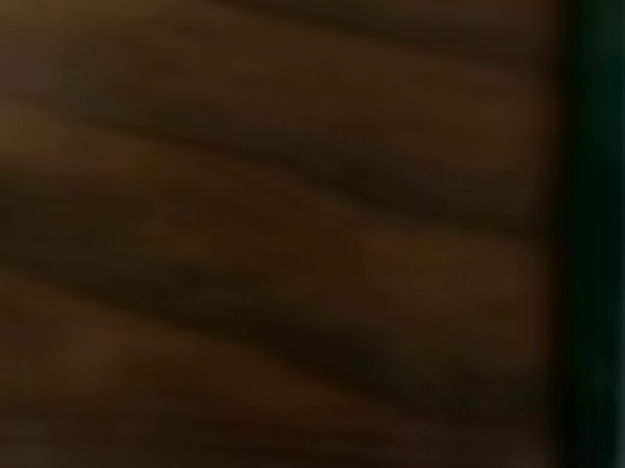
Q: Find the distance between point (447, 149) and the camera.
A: It's 94 mm away.
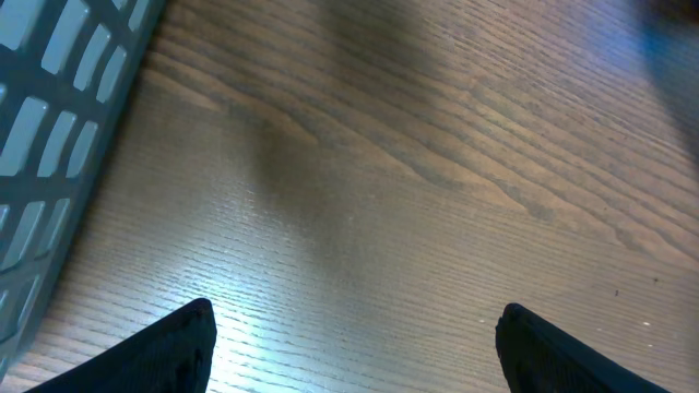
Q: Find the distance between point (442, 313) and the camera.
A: It's 248 mm away.
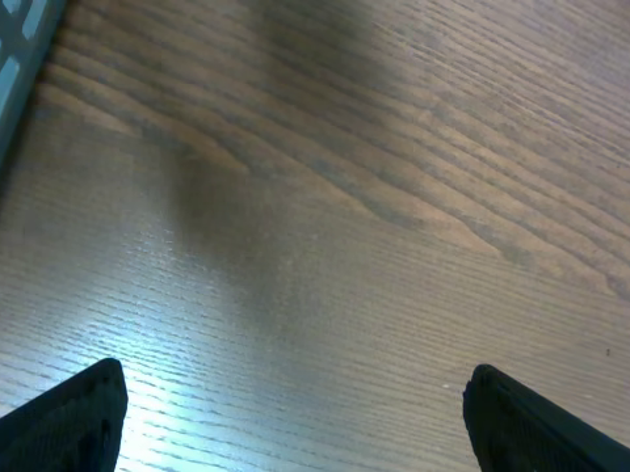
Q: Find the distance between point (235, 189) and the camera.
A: It's 230 mm away.
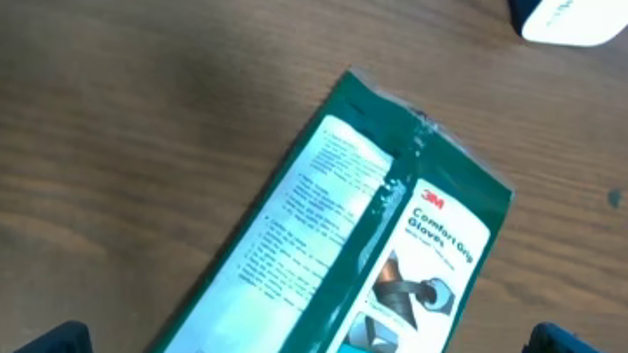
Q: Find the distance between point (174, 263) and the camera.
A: It's 310 mm away.
